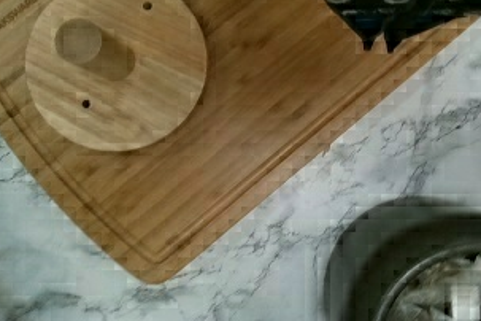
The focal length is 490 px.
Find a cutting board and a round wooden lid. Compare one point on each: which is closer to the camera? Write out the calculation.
Cutting board: pixel (156, 197), depth ≈ 40.5 cm
Round wooden lid: pixel (116, 50), depth ≈ 35.1 cm
Depths: 35.1 < 40.5
Closer to the camera: round wooden lid
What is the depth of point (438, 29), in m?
0.418
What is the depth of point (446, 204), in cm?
42.1
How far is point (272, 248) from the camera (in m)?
0.416
